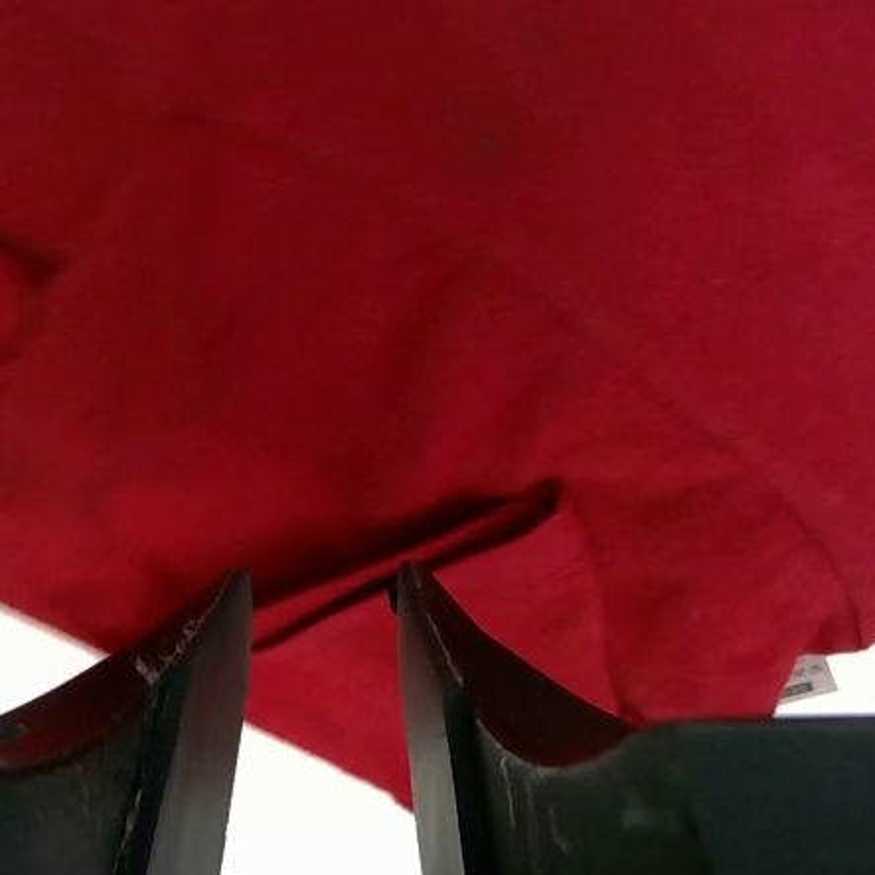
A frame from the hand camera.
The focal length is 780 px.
<question>Is the red cloth at (577, 305) positioned on the right or on the left of the white label at (810, 680), as seen in the image?
(1) left
(2) right</question>
<answer>1</answer>
<question>Imagine the robot picked up the red cloth at (577, 305) and placed it at the white label at (810, 680). Would it have moved the object closer to the camera or farther from the camera?
(1) farther
(2) closer</question>
<answer>1</answer>
<question>When the white label at (810, 680) is moved to the red cloth at (577, 305), is the motion up or down in the image?
(1) up
(2) down</question>
<answer>1</answer>
